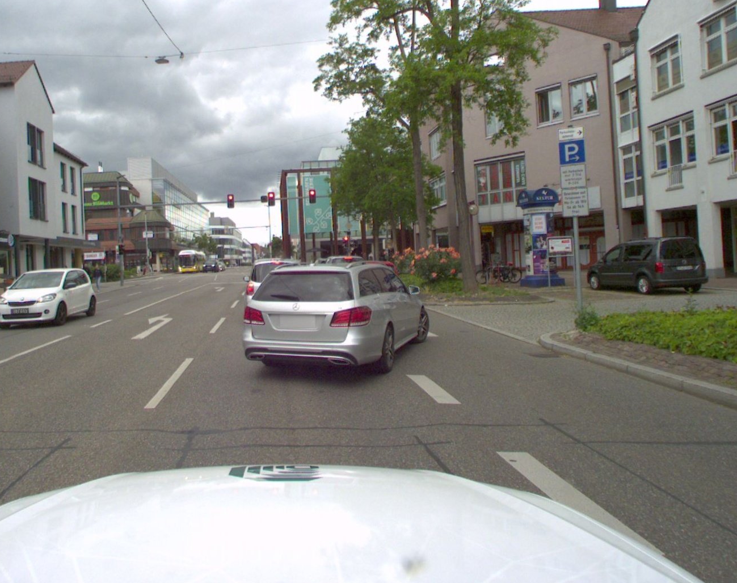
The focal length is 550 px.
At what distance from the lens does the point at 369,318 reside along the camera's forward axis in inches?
271

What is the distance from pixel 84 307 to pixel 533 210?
18.5m

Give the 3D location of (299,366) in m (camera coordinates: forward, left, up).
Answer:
(7.63, 1.01, -1.02)

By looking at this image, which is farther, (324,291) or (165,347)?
(165,347)

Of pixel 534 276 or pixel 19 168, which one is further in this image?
pixel 19 168

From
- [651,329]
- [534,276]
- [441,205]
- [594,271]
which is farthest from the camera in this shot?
[441,205]

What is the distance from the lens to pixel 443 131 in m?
18.5

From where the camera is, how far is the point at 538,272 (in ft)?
82.2

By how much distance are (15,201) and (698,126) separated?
1272 inches

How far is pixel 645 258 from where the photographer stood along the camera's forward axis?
20.2 m

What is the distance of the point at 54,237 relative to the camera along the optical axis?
31378 mm

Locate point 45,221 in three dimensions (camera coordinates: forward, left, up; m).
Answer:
(30.08, 19.60, 4.12)

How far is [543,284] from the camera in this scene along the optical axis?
24815mm

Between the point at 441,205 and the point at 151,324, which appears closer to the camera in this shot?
the point at 151,324

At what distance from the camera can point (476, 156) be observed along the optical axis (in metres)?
36.9

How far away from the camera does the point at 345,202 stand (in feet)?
107

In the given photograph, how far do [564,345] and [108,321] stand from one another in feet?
33.9

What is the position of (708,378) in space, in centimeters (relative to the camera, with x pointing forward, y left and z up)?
(705, -366, -93)

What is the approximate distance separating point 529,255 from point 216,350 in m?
18.8

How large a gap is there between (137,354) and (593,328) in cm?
757

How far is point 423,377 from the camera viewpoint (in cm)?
737

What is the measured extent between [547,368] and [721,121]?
2104 centimetres

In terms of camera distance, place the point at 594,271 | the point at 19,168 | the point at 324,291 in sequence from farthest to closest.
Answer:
the point at 19,168, the point at 594,271, the point at 324,291
